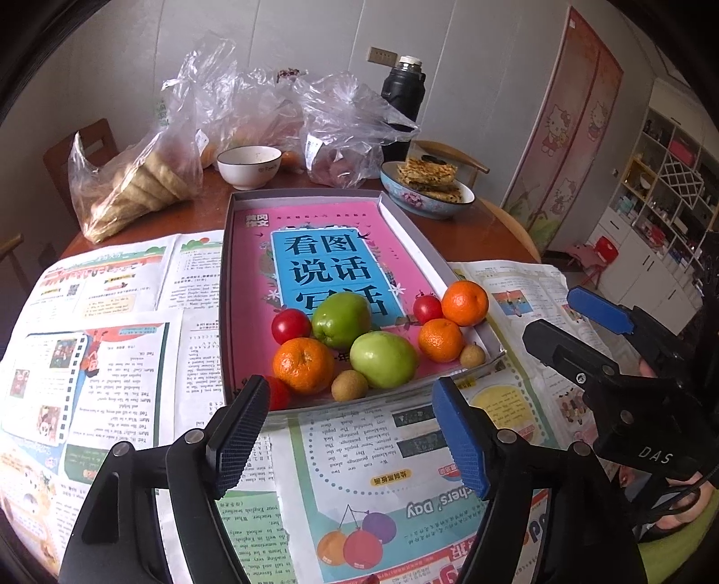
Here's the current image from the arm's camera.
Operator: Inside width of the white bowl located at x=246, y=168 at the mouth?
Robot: roughly 4.3 inches
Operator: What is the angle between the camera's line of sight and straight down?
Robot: roughly 48 deg
